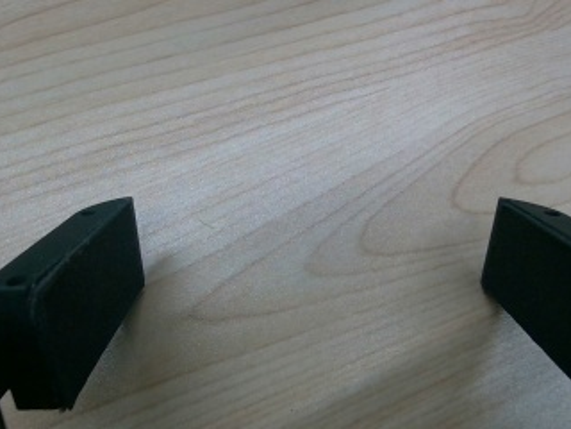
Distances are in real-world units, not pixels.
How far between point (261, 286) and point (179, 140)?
0.185 ft

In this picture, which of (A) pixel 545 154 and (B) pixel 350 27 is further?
(B) pixel 350 27

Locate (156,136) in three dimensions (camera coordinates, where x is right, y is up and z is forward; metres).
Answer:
(-0.043, 0.026, 0.128)

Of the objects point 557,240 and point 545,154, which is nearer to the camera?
point 557,240

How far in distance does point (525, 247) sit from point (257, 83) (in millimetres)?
99

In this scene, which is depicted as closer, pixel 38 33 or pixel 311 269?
pixel 311 269

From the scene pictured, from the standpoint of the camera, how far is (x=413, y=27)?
0.502 feet

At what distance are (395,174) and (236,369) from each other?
75mm

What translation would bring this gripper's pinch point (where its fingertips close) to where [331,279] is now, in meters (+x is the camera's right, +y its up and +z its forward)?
(0.004, -0.011, -0.005)

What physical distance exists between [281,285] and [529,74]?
12.2 centimetres

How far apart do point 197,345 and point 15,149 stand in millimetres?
89

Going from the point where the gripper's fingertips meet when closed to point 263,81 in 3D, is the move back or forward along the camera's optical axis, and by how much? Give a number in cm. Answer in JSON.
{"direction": "forward", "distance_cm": 2.5}

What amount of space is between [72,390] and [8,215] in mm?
72

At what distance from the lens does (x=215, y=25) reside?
15.0cm

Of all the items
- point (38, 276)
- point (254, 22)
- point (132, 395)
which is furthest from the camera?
point (254, 22)

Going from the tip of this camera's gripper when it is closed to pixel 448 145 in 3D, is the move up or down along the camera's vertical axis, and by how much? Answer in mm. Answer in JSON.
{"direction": "up", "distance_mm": 30}

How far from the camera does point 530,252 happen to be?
0.080m

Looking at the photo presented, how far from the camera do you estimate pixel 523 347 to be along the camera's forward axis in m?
0.102

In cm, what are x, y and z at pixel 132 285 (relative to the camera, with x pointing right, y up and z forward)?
(-3.7, -1.7, 9.3)

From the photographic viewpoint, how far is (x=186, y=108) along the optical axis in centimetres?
13.3

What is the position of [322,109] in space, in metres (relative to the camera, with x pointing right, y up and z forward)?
(0.013, 0.036, 0.134)

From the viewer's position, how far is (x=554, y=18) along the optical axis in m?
0.158

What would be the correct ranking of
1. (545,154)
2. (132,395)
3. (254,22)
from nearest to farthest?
(132,395) < (545,154) < (254,22)

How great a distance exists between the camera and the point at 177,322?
0.103 m

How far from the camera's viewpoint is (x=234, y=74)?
0.459 ft

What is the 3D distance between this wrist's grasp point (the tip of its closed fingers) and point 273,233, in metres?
0.012

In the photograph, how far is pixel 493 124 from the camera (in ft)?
0.438
